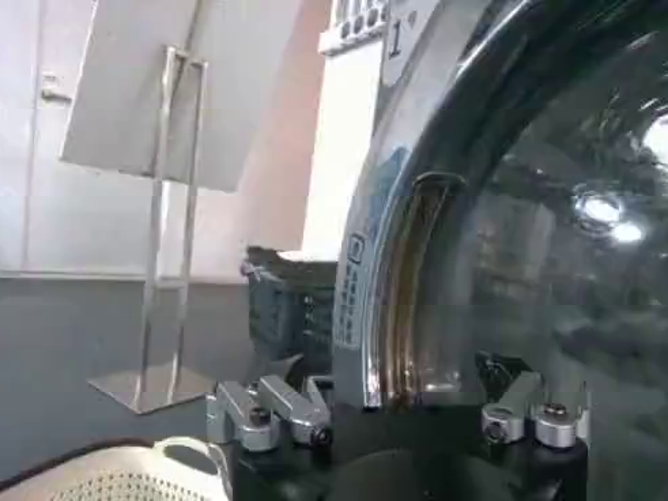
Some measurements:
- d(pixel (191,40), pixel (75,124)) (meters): 0.41
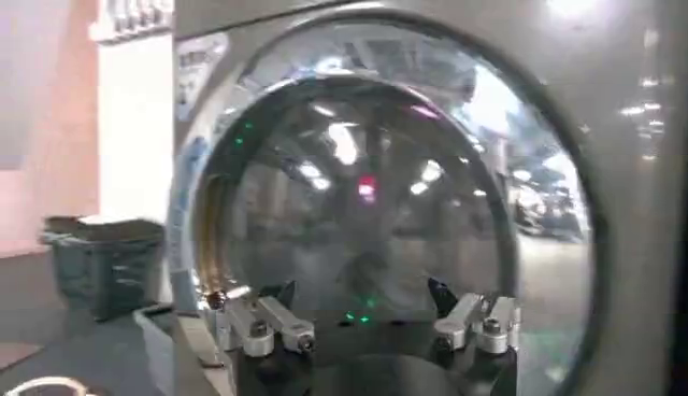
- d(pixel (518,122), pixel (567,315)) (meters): 0.19
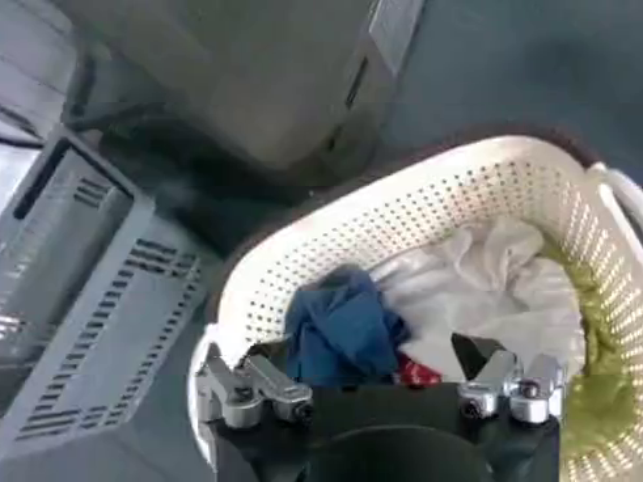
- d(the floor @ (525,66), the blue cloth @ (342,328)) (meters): 0.50
